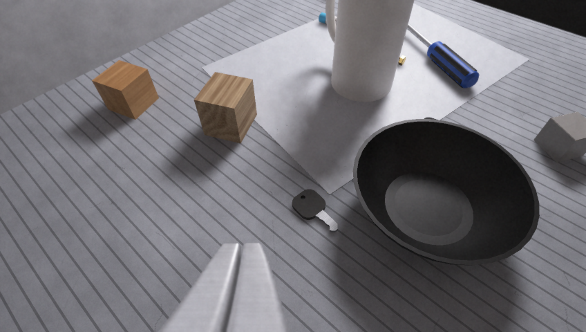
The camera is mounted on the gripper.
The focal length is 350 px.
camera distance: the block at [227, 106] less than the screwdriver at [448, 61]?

Yes

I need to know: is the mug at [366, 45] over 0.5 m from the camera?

No

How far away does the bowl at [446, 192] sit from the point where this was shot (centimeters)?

Somewhere near 28.6 cm.

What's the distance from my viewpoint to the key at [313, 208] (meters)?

It's 0.279 m away.

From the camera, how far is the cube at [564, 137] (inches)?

It's 11.7 in away.

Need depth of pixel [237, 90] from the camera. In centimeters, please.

I'd estimate 31.0 cm.

